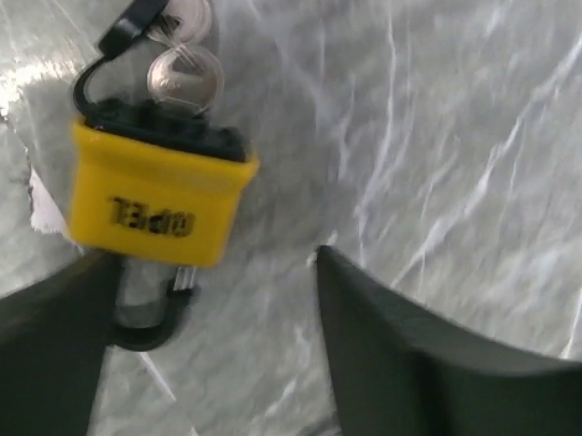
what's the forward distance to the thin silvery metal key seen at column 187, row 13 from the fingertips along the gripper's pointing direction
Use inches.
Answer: 1.9 inches.
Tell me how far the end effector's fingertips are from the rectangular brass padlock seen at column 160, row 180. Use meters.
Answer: 0.036 meters.
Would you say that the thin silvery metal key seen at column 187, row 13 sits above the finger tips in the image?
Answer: Yes.
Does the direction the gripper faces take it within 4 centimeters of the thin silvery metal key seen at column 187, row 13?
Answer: No.
